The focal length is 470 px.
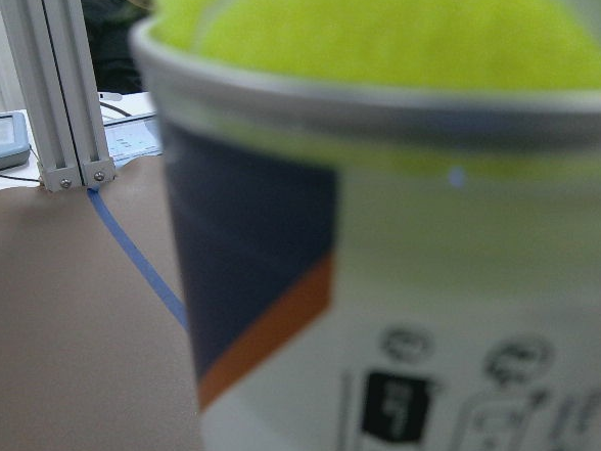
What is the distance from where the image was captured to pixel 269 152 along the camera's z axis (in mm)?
136

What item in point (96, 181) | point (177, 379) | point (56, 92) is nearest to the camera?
point (177, 379)

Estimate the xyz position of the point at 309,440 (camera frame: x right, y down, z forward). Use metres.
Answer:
(0.002, 0.057, 0.125)

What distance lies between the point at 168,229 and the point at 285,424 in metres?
0.322

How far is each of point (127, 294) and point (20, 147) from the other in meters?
0.573

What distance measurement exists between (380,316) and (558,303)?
57 millimetres

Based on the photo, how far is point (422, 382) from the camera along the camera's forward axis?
117 mm

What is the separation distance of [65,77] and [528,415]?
45.2 centimetres

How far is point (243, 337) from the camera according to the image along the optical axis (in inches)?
5.19

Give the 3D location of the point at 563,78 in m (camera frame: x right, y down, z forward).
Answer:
(0.098, -0.055, 0.176)

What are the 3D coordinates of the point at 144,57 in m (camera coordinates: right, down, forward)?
(-0.065, -0.070, 0.199)

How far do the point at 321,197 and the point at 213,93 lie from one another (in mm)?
58

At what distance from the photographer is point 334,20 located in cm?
17.1

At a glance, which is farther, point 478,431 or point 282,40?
point 282,40

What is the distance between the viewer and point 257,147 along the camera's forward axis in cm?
13.8

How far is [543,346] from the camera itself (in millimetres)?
133

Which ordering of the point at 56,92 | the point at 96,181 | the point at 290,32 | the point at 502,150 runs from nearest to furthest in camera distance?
the point at 502,150 < the point at 290,32 < the point at 56,92 < the point at 96,181

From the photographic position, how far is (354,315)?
0.383 feet

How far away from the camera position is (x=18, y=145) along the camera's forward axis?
785 millimetres

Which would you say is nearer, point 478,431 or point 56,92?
point 478,431

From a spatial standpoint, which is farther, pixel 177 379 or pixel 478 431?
pixel 177 379

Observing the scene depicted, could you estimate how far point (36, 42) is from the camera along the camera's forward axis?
414 millimetres

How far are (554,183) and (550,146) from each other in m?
0.017
